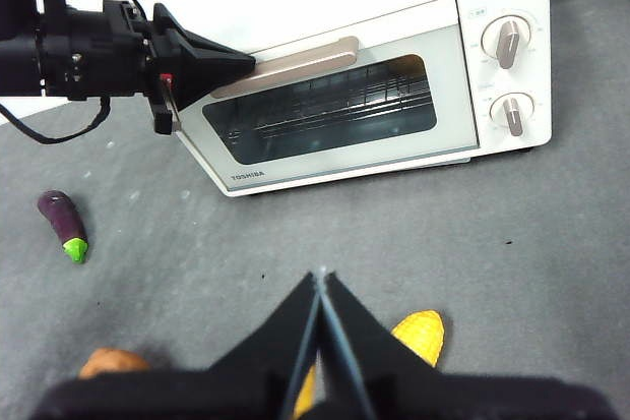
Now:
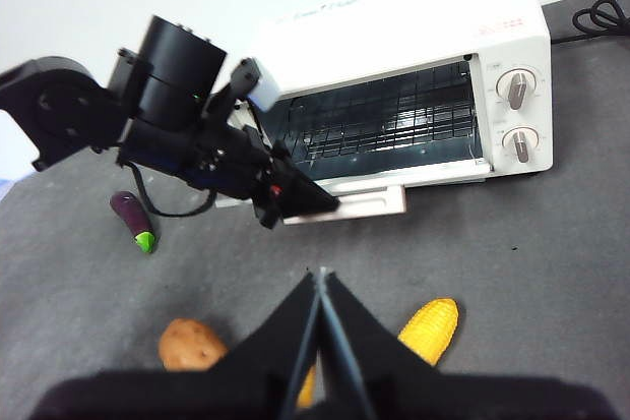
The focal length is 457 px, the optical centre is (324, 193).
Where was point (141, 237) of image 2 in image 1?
[71, 244]
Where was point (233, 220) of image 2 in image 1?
[177, 220]
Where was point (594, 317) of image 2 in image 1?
[614, 328]
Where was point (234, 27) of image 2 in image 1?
out of view
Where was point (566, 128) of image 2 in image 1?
[563, 93]
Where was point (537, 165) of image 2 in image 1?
[532, 138]
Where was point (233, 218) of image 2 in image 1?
[177, 218]
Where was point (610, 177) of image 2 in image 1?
[619, 149]
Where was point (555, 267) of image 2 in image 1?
[560, 265]
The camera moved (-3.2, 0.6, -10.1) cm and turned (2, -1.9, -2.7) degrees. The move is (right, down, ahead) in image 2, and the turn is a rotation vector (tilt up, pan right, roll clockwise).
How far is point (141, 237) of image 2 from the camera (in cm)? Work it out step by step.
Match in image 1: (71, 244)
Lens distortion: small
With the camera's turn undone = (71, 244) rotated by (-2, 1.9, 2.7) degrees = (87, 248)
Disparity in x = 87 - 141 = -54 px
Pixels from centre = 87 - 324 = -237 px
Depth = (focal length * move right - pixels from centre * move ahead) / disparity = (457 * (-3.2) - (-237) * (-10.1)) / (-54) = (-1462.4 - 2393.7) / (-54) = -3856.1 / (-54) = 71.4 cm
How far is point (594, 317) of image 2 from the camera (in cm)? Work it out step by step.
Match in image 1: (614, 328)
Lens distortion: small
With the camera's turn undone = (614, 328) rotated by (-2, 1.9, 2.7) degrees = (632, 363)
Disparity in y = 363 - 317 = 46 px
Pixels from centre = 363 - 193 = 170 px
Depth = (focal length * move down - pixels from centre * move ahead) / disparity = (457 * 0.6 - 170 * (-10.1)) / 46 = (274.2 - (-1717)) / 46 = 1991.2 / 46 = 43.3 cm
